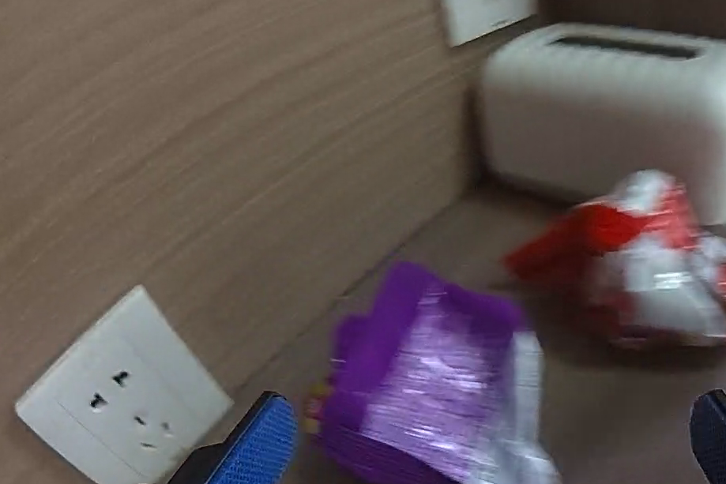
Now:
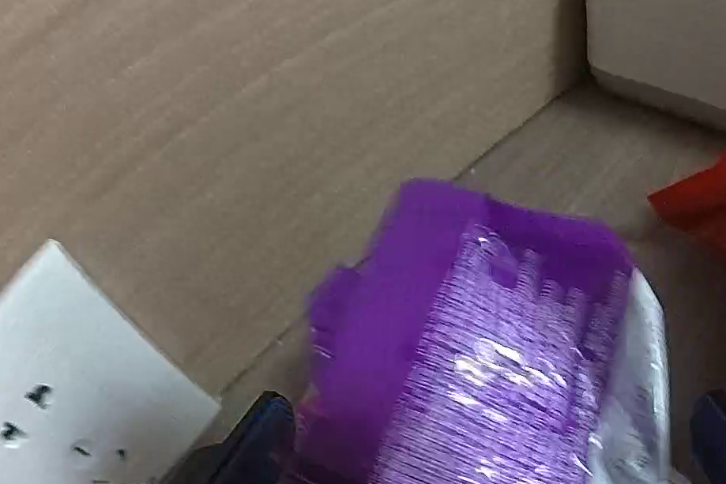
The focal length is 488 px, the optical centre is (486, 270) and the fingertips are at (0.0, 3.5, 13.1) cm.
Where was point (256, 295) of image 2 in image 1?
[258, 329]
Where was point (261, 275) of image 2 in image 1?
[262, 316]
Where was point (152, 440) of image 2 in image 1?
[185, 419]
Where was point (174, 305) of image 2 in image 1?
[209, 331]
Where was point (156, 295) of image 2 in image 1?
[199, 324]
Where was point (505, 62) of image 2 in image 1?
[421, 170]
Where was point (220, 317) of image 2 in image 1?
[236, 341]
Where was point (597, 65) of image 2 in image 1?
[494, 166]
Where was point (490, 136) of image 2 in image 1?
[413, 223]
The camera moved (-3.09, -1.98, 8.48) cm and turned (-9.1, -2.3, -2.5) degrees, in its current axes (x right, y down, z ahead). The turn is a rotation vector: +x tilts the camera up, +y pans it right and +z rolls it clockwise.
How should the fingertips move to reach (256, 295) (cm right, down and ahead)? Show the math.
Same point in image 1: (258, 329)
Lens distortion: noticeable, but triangulation still works here
With the camera's turn undone = (258, 329) rotated by (9.1, 2.3, 2.5) degrees = (282, 242)
Disparity in y = 242 − 295 = -53 px
Pixels from centre = 242 − 270 = -28 px
Depth = (focal length × move down − pixels from centre × move ahead) ÷ disparity = (488 × (-1.98) − (-28) × 8.48) ÷ (-53) = (-966.24 − (-237.44)) ÷ (-53) = -728.8 ÷ (-53) = 13.8 cm
Right of the camera ≈ -7.1 cm
Down from the camera ≈ 0.8 cm
From the fingertips = (right, down, depth) − fingertips = (-7.1, 0.8, 13.8) − (0.0, 3.5, 13.1) = (-7.1, -2.7, 0.7) cm
Is that point where the fingertips would close? no
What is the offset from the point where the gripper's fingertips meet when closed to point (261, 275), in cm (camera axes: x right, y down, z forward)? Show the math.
Same point in image 1: (262, 316)
Lens distortion: too large to triangulate
Estimated depth ≈ 14.4 cm
Right of the camera ≈ -7.2 cm
Down from the camera ≈ 0.2 cm
From the fingertips = (right, down, depth) − fingertips = (-7.2, 0.2, 14.4) − (0.0, 3.5, 13.1) = (-7.2, -3.3, 1.3) cm
Is that point where the fingertips would close? no
